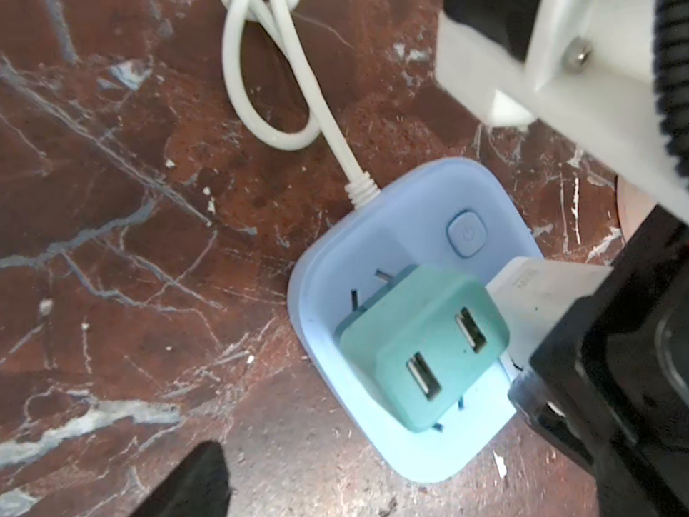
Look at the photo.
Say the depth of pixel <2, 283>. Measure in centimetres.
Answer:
17.6cm.
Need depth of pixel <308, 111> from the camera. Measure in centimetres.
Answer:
About 20.0cm.
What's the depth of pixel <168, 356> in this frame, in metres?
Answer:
Roughly 0.190m from the viewpoint.
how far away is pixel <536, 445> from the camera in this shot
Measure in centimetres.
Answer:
Somewhere near 23.3cm.
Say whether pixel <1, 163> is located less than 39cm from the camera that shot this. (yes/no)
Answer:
yes
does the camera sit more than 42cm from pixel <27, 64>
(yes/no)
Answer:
no
